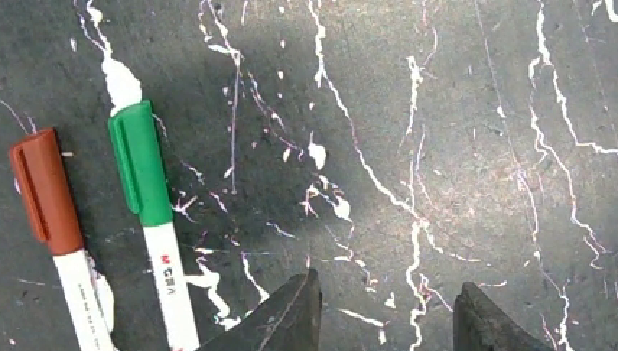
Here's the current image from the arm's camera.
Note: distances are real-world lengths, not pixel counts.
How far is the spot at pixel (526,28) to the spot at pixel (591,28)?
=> About 2.5 cm.
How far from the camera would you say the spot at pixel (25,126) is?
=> About 22.2 cm.
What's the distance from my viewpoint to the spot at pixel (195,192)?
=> About 22.8 cm.
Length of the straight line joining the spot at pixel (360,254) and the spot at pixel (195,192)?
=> About 6.4 cm.
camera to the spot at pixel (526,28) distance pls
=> About 22.0 cm.
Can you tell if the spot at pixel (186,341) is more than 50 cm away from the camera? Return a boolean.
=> False
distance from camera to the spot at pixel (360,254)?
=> About 23.5 cm.
